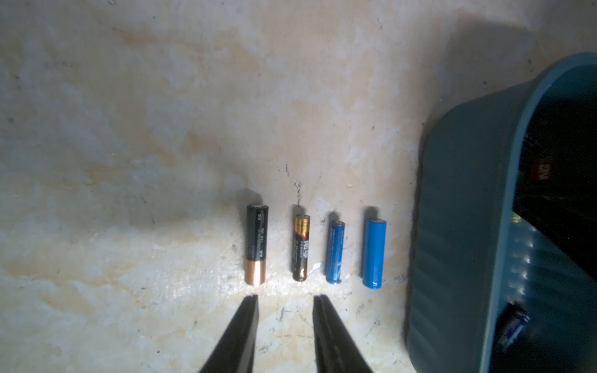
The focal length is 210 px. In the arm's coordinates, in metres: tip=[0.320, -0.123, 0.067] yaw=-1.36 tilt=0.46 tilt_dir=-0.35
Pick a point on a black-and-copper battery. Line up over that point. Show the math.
Black-and-copper battery: at (256, 253)
Going straight down, the gripper lands at: (273, 257)
Error right in the image ≈ -0.013 m
Error up in the image ≈ 0.009 m
Image right, in the arm's axes = (cos(yaw), sin(yaw)) = (cos(-1.36), sin(-1.36)) = (0.209, -0.978)
Image up, in the arm's axes = (-sin(yaw), cos(yaw)) = (0.978, 0.209)
Move = error right · image right + error up · image up = -0.013 · (0.209, -0.978) + 0.009 · (0.978, 0.209) = (0.006, 0.015) m
New position = tip + move = (0.320, -0.123) + (0.006, 0.015) = (0.326, -0.108) m
Length of the move = √(0.006² + 0.015²) = 0.016 m
Lined up to begin with (within 0.02 m)? 0.016 < 0.02, so yes
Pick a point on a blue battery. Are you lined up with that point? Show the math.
Blue battery: at (376, 224)
Going straight down, the gripper lands at: (273, 257)
Error right in the image ≈ 0.073 m
Error up in the image ≈ 0.020 m
Image right, in the arm's axes = (cos(yaw), sin(yaw)) = (cos(-1.36), sin(-1.36)) = (0.209, -0.978)
Image up, in the arm's axes = (-sin(yaw), cos(yaw)) = (0.978, 0.209)
Move = error right · image right + error up · image up = 0.073 · (0.209, -0.978) + 0.020 · (0.978, 0.209) = (0.035, -0.067) m
New position = tip + move = (0.320, -0.123) + (0.035, -0.067) = (0.355, -0.190) m
Length of the move = √(0.035² + (-0.067)²) = 0.076 m
Lined up (within 0.02 m)? 0.076 ≥ 0.02, so no
